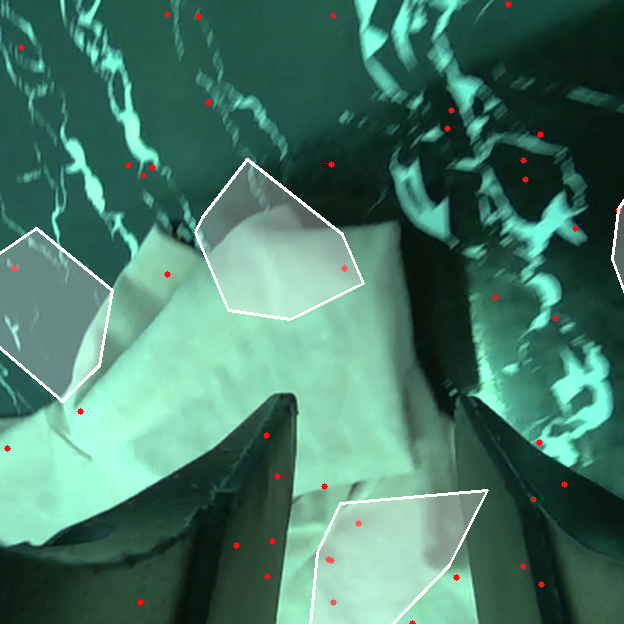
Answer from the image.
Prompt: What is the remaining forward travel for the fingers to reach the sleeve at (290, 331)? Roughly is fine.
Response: 4 centimetres

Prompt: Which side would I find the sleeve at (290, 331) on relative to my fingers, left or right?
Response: Left

